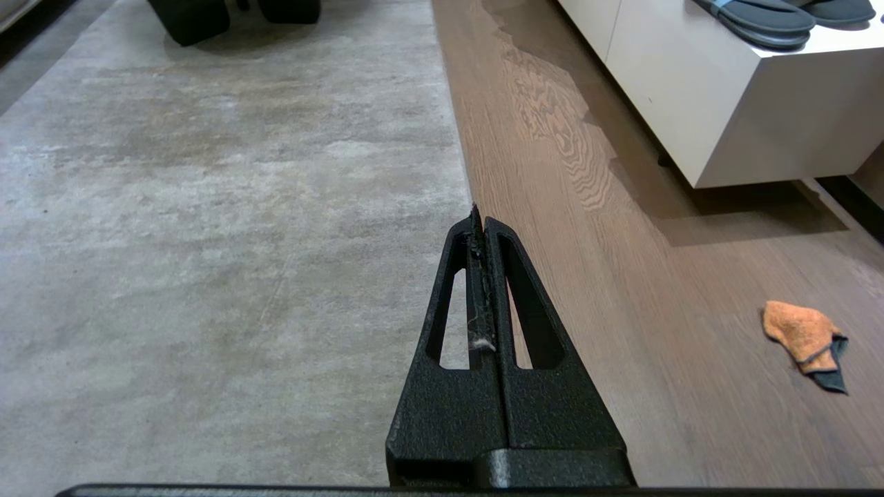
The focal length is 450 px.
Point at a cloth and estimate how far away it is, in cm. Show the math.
Pixel: (802, 335)
Opposite edges: (793, 360), (833, 322)
Size in the image = √((833 − 793)² + (360 − 322)²) = 55 px
Real size ≈ 10.1 cm
Depth = focal length × real size ÷ size in the image = 450 × 10.1 ÷ 55 = 82.6 cm
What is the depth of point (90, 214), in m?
1.122
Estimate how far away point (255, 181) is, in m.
1.191
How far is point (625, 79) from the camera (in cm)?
124.5
